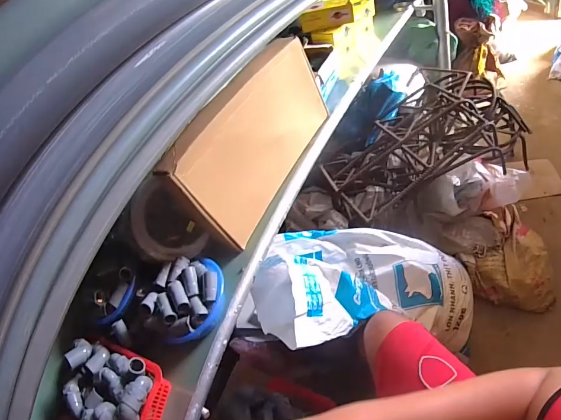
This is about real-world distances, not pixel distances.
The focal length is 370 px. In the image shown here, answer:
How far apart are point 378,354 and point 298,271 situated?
227 millimetres

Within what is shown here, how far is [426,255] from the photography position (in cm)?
96.5

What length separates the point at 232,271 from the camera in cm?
70.7

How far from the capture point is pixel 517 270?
1.004 meters

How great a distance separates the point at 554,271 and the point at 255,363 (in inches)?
43.24

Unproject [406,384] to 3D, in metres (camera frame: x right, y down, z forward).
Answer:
(0.195, 0.289, 0.525)

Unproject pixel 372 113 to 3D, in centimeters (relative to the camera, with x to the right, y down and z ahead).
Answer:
(32.5, -36.8, 130.9)

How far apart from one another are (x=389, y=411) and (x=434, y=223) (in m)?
1.016

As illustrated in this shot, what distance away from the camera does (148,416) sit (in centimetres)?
55.3

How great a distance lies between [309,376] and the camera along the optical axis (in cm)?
116.4

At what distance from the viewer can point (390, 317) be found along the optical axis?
64.2 cm

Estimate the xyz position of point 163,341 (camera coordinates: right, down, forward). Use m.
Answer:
(-0.238, 0.234, 0.645)

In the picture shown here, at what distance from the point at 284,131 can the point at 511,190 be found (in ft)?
2.758

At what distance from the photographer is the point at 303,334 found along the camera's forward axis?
66.6cm

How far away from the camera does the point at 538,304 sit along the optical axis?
0.967 m

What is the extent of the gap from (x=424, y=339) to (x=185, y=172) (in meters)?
0.511

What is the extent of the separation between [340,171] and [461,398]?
1.032 meters

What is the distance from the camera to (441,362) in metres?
0.524
